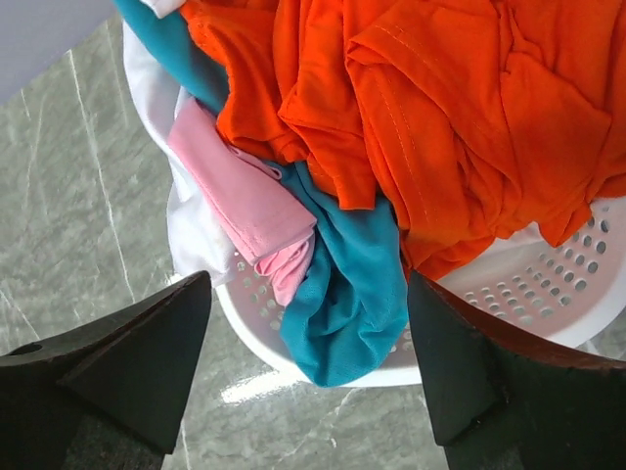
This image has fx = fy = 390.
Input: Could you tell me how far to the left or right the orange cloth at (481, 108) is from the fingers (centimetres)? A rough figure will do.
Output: Looks like 9 cm to the right.
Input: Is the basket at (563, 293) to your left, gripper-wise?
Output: no
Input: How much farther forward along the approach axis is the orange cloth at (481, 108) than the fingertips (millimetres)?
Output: About 104 mm along the axis.
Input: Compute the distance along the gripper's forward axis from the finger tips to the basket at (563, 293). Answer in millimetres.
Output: About 32 mm.
